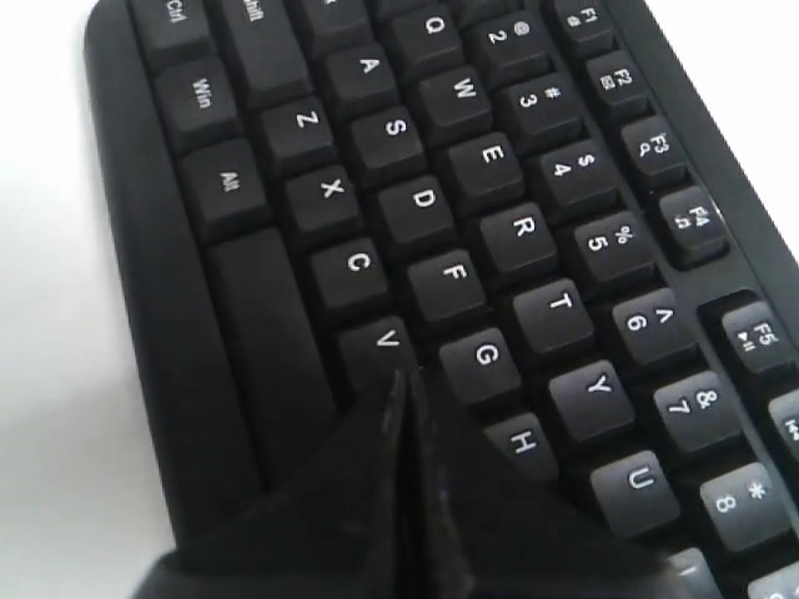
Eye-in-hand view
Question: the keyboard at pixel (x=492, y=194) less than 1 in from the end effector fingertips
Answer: no

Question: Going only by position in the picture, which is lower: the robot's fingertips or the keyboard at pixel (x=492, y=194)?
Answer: the robot's fingertips

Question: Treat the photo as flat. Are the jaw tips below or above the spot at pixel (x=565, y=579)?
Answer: above

